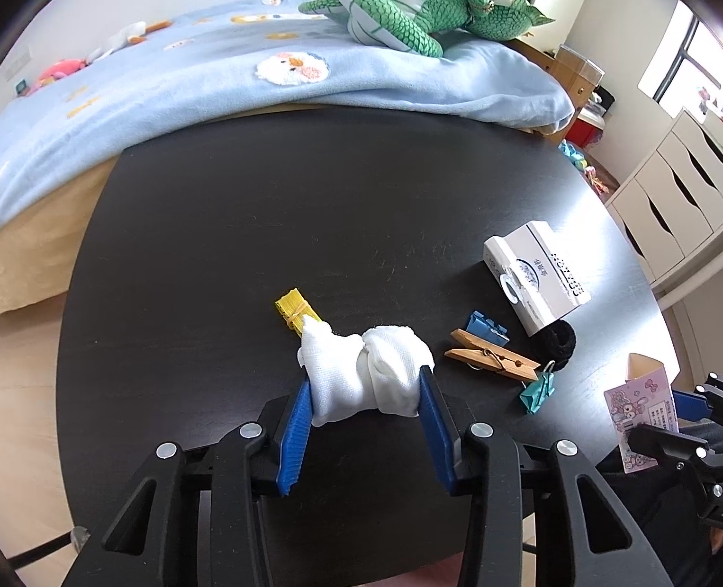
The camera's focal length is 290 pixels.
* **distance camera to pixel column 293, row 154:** 23 cm
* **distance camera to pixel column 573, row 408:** 15 cm
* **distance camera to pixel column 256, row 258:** 17 cm
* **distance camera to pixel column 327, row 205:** 20 cm
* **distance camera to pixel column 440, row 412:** 8 cm
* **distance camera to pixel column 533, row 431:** 14 cm
